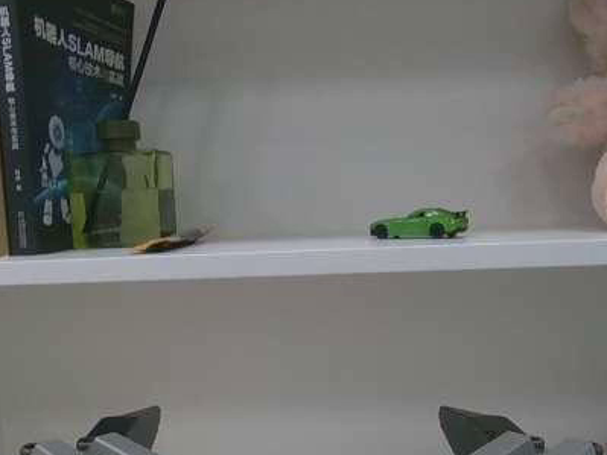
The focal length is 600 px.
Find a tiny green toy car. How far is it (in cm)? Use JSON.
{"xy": [435, 222], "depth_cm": 47.8}
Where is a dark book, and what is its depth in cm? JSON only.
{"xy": [60, 28], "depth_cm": 53.1}
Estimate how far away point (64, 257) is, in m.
0.472
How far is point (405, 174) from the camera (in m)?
0.645
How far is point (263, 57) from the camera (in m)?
0.641
